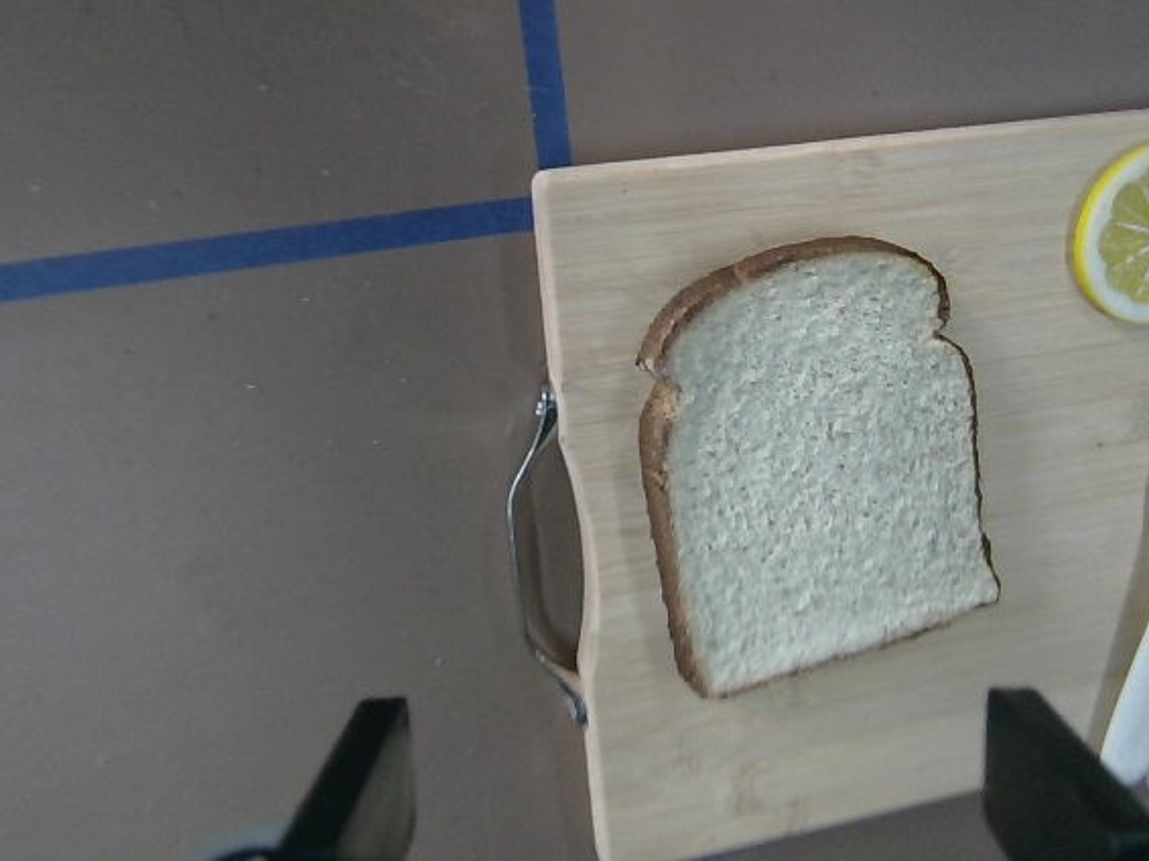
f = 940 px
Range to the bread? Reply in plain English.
Close to 0.287 meters.
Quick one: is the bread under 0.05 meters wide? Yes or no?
no
